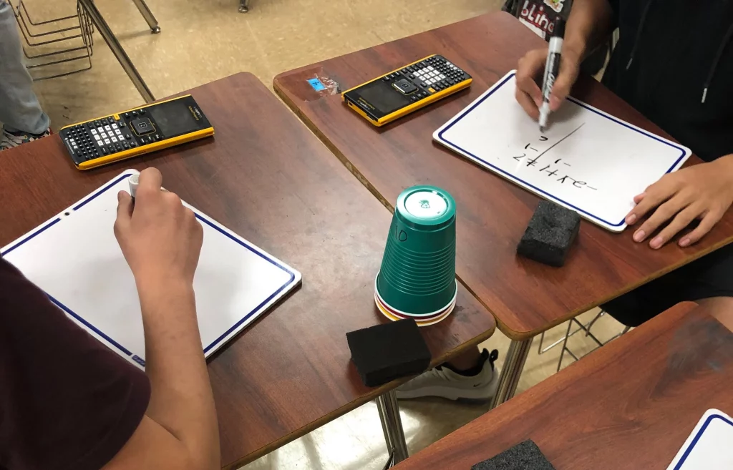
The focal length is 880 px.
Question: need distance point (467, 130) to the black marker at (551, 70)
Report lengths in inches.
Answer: 5.0

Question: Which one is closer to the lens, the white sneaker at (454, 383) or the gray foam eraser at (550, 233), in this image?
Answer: gray foam eraser

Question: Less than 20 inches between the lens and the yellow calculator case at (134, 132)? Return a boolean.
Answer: False

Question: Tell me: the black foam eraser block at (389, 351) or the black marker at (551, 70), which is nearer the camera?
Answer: black foam eraser block

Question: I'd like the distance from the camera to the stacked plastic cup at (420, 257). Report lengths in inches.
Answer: 33.6

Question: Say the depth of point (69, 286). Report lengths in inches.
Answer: 36.3

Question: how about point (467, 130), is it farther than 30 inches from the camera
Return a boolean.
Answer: True

